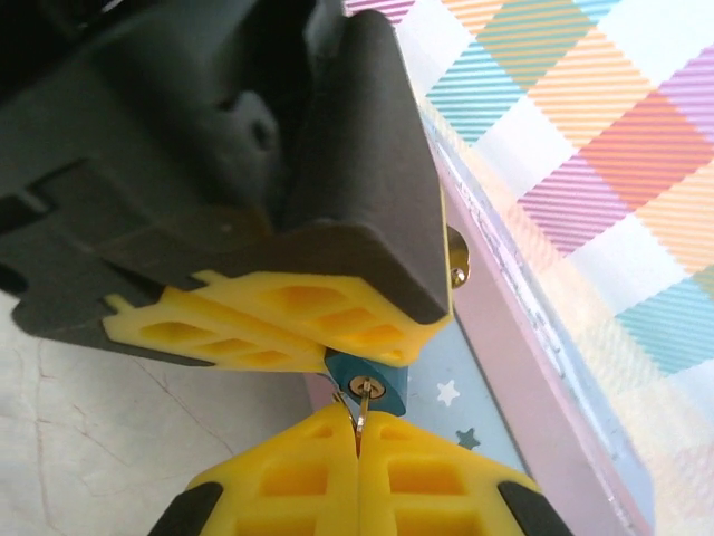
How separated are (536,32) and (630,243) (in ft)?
0.825

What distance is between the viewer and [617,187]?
46.8 cm

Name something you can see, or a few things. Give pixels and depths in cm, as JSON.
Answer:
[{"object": "thin key", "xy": [364, 405], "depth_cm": 8.9}]

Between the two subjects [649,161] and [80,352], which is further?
[649,161]

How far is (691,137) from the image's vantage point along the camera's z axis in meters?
0.423

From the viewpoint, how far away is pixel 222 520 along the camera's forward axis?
56 millimetres

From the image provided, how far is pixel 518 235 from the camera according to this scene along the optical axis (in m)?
0.452

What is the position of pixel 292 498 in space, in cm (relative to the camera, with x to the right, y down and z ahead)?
(-0.8, 3.2, 6.1)

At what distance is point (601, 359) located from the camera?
0.405m

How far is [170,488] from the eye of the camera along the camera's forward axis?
14.7 cm

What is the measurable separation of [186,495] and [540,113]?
0.529 m

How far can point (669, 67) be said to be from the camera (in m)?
0.416

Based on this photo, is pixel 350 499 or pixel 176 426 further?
pixel 176 426

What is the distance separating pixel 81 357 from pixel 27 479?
0.040m

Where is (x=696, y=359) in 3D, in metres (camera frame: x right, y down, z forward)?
(0.377, 0.098, 0.475)

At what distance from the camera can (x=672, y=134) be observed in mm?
430

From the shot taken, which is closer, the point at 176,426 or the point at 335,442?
the point at 335,442

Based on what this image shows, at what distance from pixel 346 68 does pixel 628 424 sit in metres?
0.408
